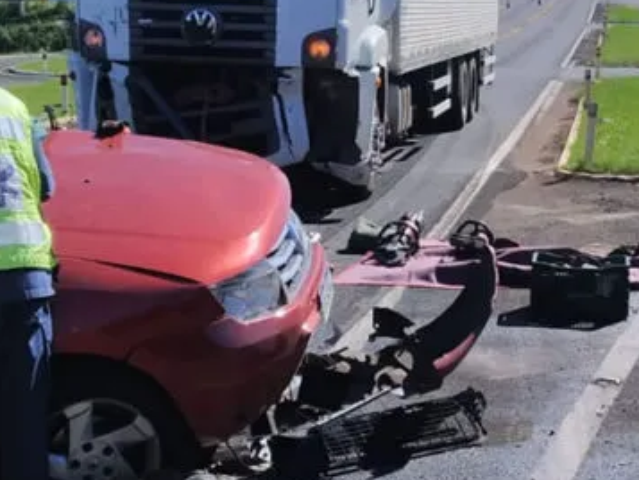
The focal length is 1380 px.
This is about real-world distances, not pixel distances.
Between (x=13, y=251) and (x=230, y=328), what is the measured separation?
84cm

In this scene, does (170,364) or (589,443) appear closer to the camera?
(170,364)

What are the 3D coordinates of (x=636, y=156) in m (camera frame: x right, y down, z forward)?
(3.47, -0.91, 14.82)

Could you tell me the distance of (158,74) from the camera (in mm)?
11869

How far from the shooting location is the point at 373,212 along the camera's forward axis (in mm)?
12042

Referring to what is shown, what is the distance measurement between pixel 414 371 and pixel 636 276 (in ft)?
10.0

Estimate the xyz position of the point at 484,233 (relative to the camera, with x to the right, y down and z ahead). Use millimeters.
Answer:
(1097, -42, 9110)

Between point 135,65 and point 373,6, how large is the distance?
2237 millimetres

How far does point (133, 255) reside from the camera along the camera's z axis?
15.9ft

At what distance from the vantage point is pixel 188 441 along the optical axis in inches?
194

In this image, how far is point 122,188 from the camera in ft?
17.7

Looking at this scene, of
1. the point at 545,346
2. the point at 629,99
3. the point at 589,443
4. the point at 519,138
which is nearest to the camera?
the point at 589,443

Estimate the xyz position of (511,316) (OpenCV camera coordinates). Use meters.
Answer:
(1.12, 0.44, 7.98)

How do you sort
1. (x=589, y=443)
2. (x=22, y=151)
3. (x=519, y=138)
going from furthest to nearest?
1. (x=519, y=138)
2. (x=589, y=443)
3. (x=22, y=151)

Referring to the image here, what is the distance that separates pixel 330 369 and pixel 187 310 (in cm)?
142

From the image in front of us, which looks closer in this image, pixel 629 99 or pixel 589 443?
pixel 589 443

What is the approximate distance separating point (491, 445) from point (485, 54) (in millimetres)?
16726

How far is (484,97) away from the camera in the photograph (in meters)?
24.7

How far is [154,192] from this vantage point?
5374mm

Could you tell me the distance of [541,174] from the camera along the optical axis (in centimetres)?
1388

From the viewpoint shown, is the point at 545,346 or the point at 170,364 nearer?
the point at 170,364

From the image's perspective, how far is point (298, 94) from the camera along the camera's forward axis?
11.6m

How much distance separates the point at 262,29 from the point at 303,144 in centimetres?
103
